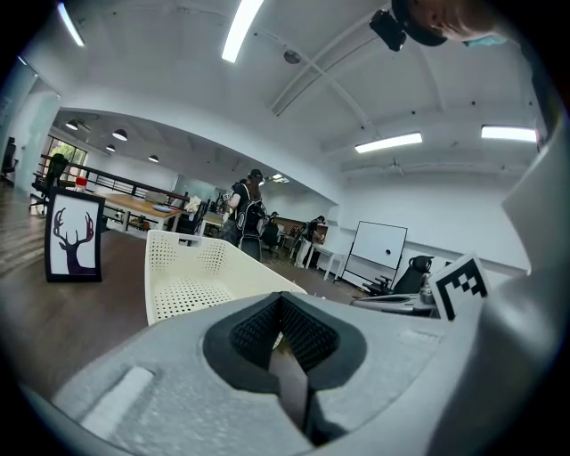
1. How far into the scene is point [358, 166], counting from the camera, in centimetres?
roughly 322 centimetres
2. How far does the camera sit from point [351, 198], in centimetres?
roughly 366 centimetres
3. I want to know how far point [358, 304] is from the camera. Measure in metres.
roughly 0.17 metres
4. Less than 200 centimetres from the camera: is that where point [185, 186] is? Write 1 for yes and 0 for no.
0
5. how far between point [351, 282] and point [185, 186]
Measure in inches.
roughly 237 inches
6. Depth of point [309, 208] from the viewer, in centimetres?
roughly 453 centimetres
